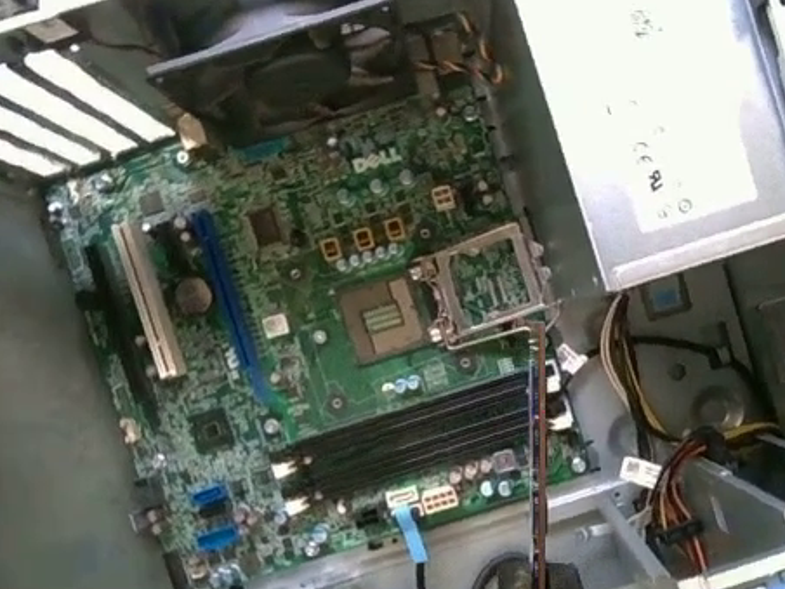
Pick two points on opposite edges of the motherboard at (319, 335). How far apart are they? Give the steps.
Physical size ≈ 24.7 cm
Endpoints: (112, 392), (545, 275)
Size in pixels = √((545 - 112)² + (392 - 275)²) = 449 px
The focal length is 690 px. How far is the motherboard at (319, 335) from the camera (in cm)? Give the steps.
Distance from the camera = focal length × physical size / size in pixels = 690 × 24.7 / 449 = 38.0 cm
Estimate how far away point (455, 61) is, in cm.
34.1
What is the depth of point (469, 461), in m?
0.379
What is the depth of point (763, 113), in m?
0.237
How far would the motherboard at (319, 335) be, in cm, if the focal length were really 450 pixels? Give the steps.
Distance from the camera = focal length × physical size / size in pixels = 450 × 24.7 / 449 = 24.8 cm
